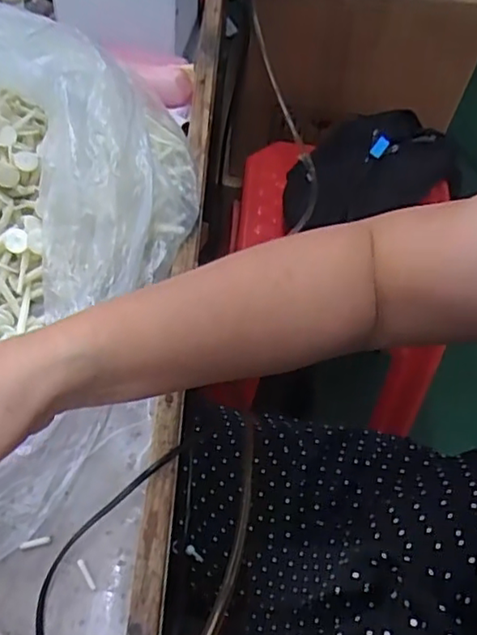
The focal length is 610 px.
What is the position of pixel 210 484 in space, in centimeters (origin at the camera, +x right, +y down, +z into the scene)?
(-2.4, 14.4, 51.5)

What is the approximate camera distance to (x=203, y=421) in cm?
54.7

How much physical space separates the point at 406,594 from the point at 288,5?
805 mm

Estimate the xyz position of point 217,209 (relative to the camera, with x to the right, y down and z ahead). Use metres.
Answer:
(-0.038, -0.181, 1.058)

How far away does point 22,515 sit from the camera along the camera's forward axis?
0.398 meters

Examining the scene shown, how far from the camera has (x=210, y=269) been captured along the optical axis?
1.134ft

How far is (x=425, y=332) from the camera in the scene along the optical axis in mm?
365

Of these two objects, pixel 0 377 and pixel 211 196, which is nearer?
pixel 0 377

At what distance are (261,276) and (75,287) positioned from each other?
0.540ft

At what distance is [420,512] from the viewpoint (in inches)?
13.92

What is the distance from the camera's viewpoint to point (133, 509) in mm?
416

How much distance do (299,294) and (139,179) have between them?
19.5 cm

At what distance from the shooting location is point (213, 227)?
1051mm

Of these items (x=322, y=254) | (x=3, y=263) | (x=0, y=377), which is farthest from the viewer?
(x=3, y=263)

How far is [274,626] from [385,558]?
134 mm

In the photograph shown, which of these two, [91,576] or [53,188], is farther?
[53,188]

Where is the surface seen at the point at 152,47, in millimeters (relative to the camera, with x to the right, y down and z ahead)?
(-91, -277, 655)

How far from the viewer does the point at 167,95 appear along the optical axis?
61.9 centimetres

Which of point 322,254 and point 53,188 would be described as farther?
point 53,188

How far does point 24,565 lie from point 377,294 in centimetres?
28.4

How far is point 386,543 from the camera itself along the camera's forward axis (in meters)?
0.347

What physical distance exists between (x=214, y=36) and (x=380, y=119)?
0.224 meters

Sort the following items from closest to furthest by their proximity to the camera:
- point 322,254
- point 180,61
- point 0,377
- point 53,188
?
point 0,377 → point 322,254 → point 53,188 → point 180,61
